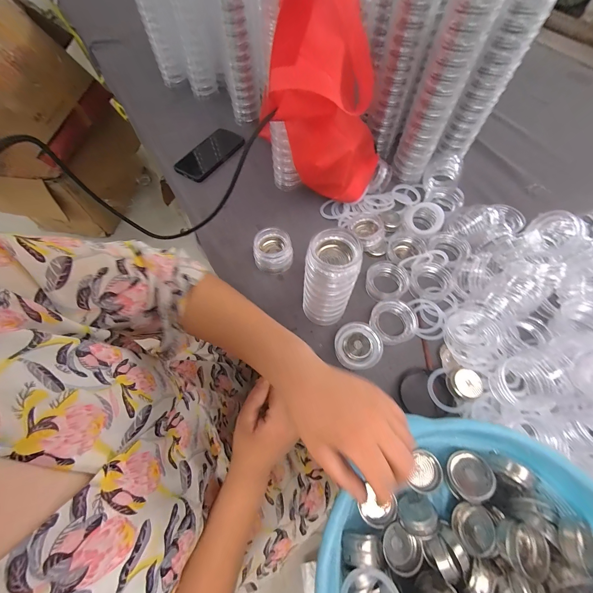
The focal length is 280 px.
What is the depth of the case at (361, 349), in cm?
42.2
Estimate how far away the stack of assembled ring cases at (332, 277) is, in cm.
37.9
